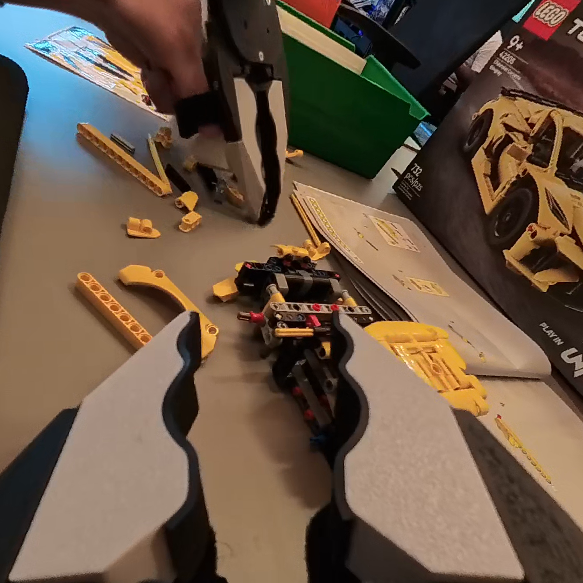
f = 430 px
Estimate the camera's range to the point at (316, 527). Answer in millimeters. It's 188 mm away.
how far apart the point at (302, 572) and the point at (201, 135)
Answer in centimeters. Roughly 32.3 cm in a straight line.
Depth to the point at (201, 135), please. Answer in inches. It's about 14.6 in away.
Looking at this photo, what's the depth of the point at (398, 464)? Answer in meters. 0.076 m from the camera.
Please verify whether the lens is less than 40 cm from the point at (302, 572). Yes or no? yes
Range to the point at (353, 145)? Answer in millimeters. Around 602 mm.
